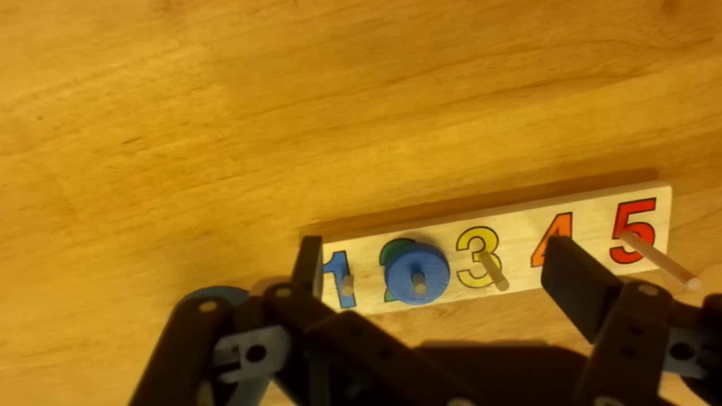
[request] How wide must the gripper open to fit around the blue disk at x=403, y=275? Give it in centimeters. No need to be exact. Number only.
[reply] 4
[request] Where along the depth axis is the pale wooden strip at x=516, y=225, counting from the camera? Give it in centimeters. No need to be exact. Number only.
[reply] 24
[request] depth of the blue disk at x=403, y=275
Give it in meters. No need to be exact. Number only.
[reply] 0.24
